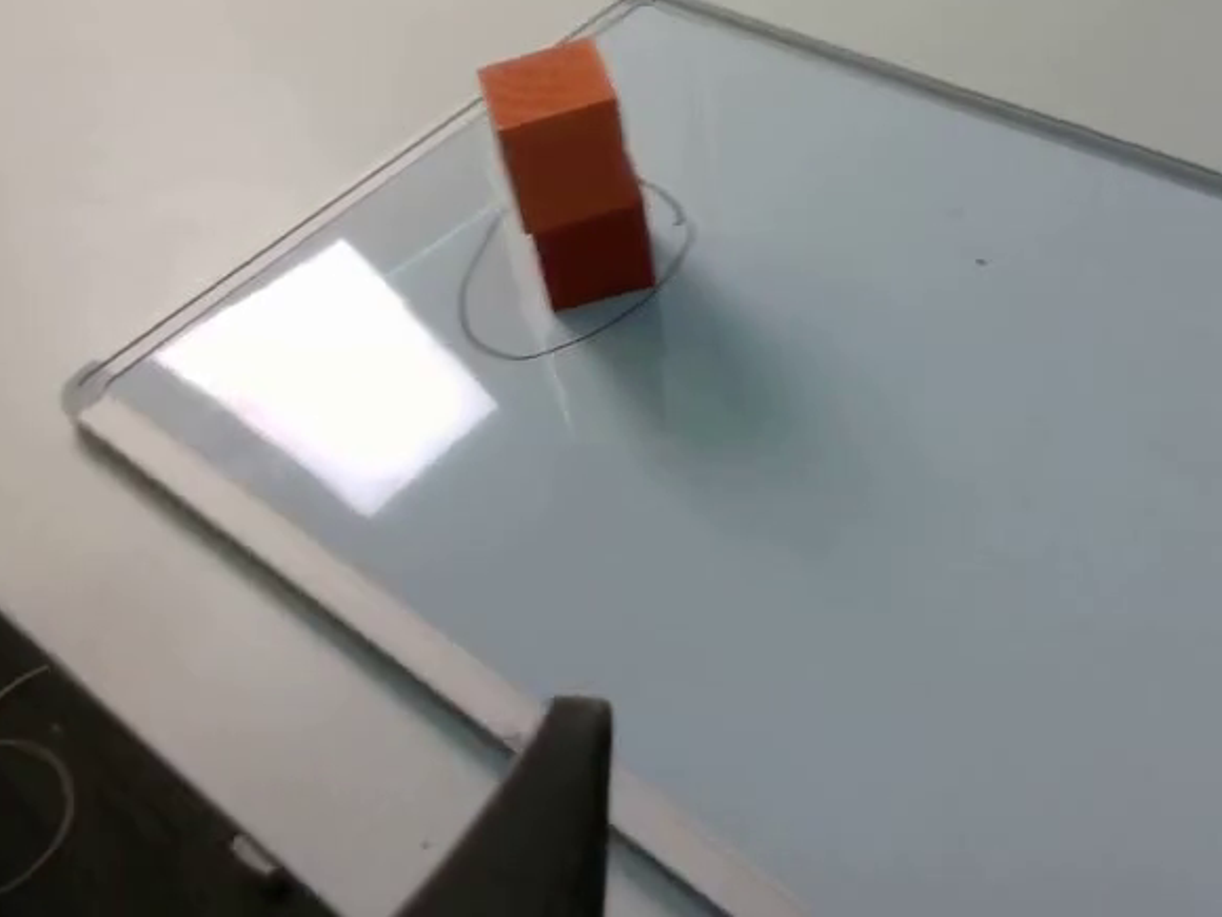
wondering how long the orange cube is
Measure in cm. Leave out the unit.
10.8
